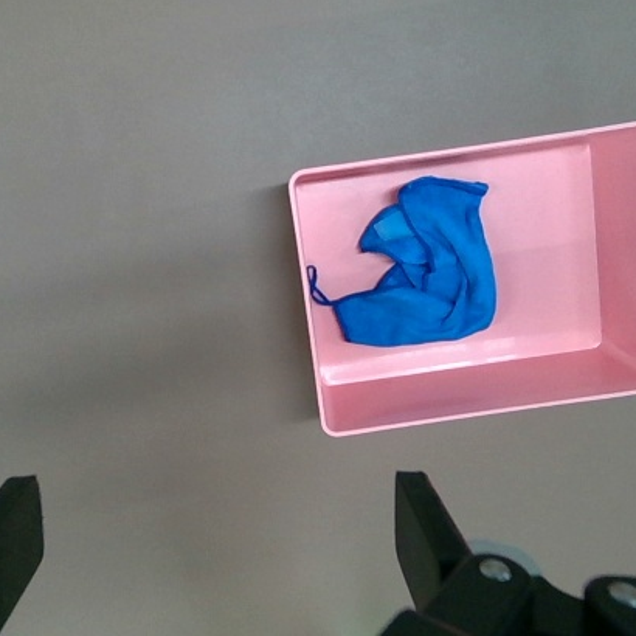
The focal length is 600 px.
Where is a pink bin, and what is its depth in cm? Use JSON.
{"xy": [576, 200], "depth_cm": 61.0}
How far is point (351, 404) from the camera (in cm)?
60.7
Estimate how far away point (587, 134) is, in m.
0.541
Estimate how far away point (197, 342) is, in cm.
63.9
